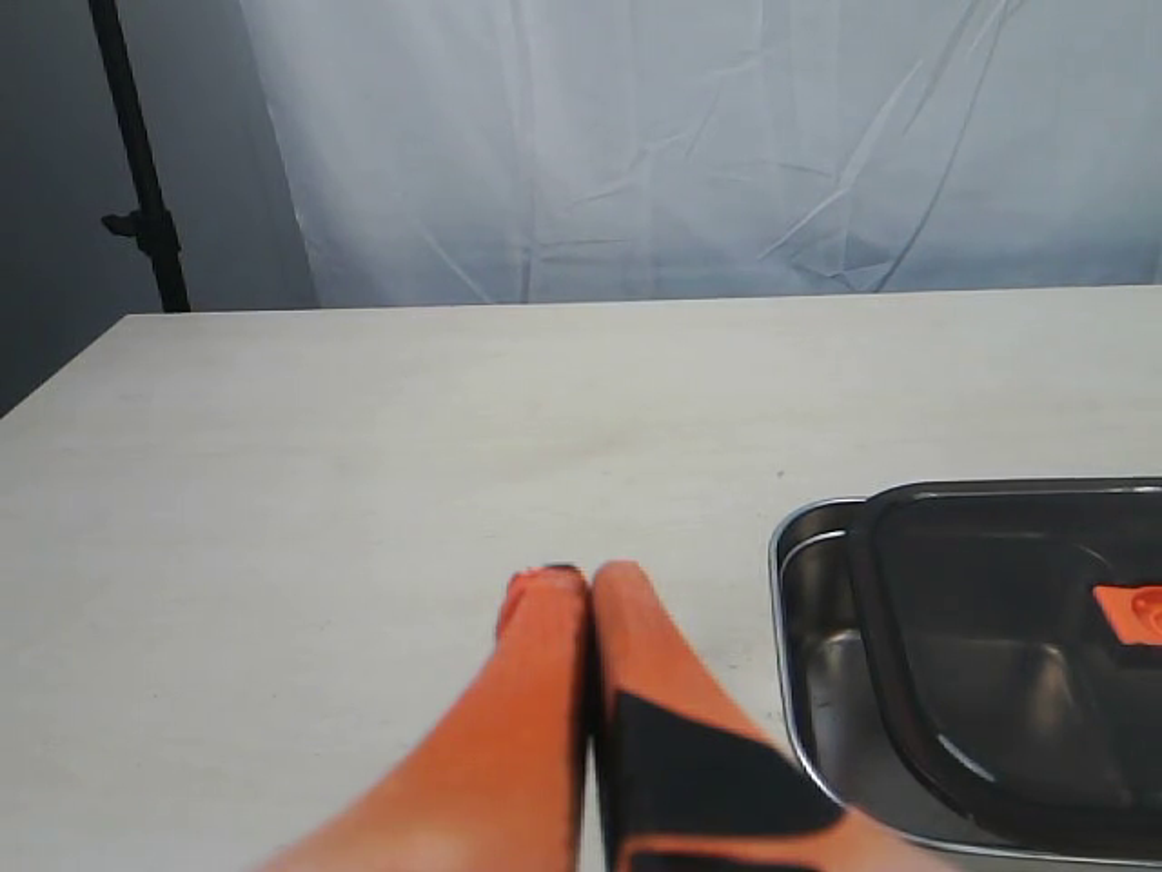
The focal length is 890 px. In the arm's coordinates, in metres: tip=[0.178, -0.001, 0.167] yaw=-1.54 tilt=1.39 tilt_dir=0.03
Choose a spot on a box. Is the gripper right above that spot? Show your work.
Box: pixel (817, 618)
Spot straight below the gripper: below the image
Gap right in the image ≈ 0.094 m
Gap up in the image ≈ 0.178 m
Image right, in the arm's axes = (cos(yaw), sin(yaw)) = (cos(-1.54), sin(-1.54)) = (0.031, -1.000)
Image up, in the arm's axes = (-sin(yaw), cos(yaw)) = (1.000, 0.031)
Move = gap right · image right + gap up · image up = 0.094 · (0.031, -1.000) + 0.178 · (1.000, 0.031) = (0.181, -0.088) m
Target = tip + move = (0.178, -0.001) + (0.181, -0.088) = (0.359, -0.089) m
Distance to move = √(0.181² + (-0.088)²) = 0.201 m
Lined up (within 0.02 m)? 0.201 ≥ 0.02, so no
